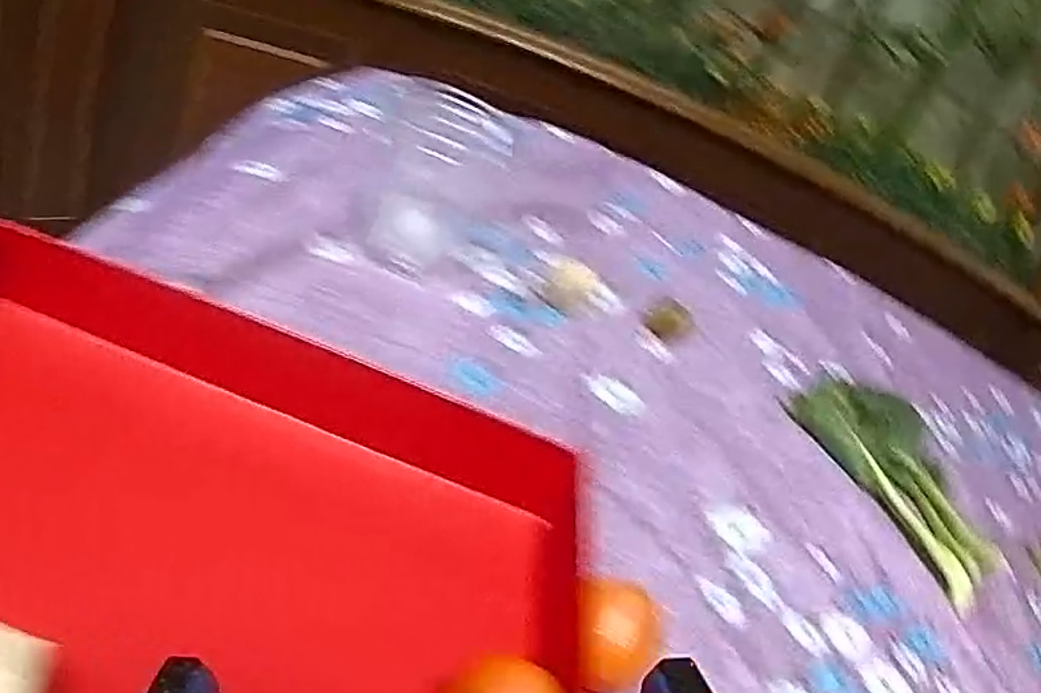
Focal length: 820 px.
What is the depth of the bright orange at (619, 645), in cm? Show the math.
True span ≈ 3.4 cm
Edges: (618, 581), (621, 688)
Span in the image = √((621 - 618)² + (688 - 581)²) = 107 px
Distance from the camera = focal length × true span / span in the image = 820 × 3.4 / 107 = 26.1 cm
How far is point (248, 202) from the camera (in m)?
0.41
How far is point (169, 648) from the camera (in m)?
0.21
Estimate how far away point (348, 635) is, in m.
0.24
